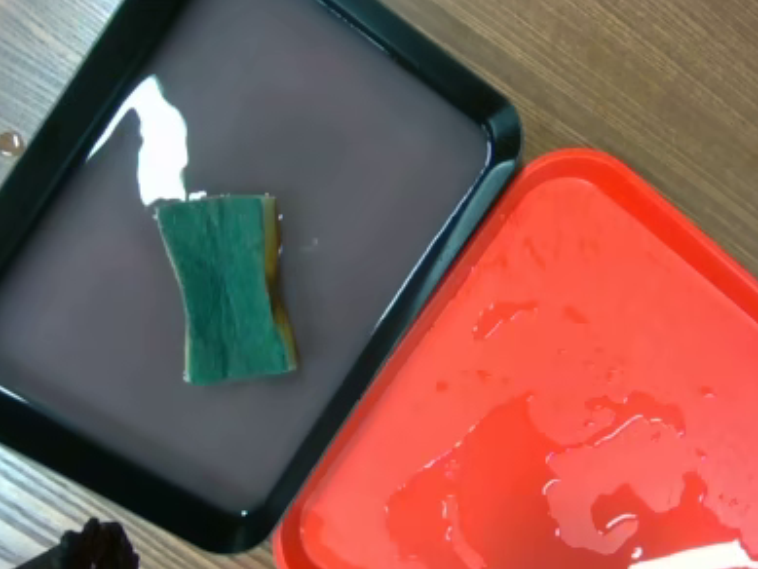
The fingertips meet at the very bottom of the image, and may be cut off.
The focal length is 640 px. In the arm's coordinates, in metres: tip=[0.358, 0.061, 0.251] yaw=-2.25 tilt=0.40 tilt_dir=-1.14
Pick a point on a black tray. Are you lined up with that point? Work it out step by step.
Black tray: pixel (12, 417)
Going straight down, the gripper lands at: (365, 346)
Offset right in the image: about -0.173 m
Offset up in the image: about -0.032 m
Image right, in the arm's axes = (cos(yaw), sin(yaw)) = (cos(-2.25), sin(-2.25)) = (-0.628, -0.778)
Image up, in the arm's axes = (-sin(yaw), cos(yaw)) = (0.778, -0.628)
Move = offset right * image right + offset up * image up = -0.173 * (-0.628, -0.778) + (-0.032) * (0.778, -0.628) = (0.084, 0.155) m
New position = tip + move = (0.358, 0.061) + (0.084, 0.155) = (0.442, 0.216) m
Distance to move = sqrt(0.084^2 + 0.155^2) = 0.176 m
Lined up (within 0.02 m)? 0.176 >= 0.02, so no
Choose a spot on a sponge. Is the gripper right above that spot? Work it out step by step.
Sponge: pixel (221, 230)
Going straight down, the gripper lands at: (365, 346)
Offset right in the image: about -0.069 m
Offset up in the image: about 0.060 m
Image right, in the arm's axes = (cos(yaw), sin(yaw)) = (cos(-2.25), sin(-2.25)) = (-0.628, -0.778)
Image up, in the arm's axes = (-sin(yaw), cos(yaw)) = (0.778, -0.628)
Move = offset right * image right + offset up * image up = -0.069 * (-0.628, -0.778) + 0.060 * (0.778, -0.628) = (0.090, 0.016) m
New position = tip + move = (0.358, 0.061) + (0.090, 0.016) = (0.448, 0.077) m
Distance to move = sqrt(0.090^2 + 0.016^2) = 0.091 m
Lined up (within 0.02 m)? 0.091 >= 0.02, so no
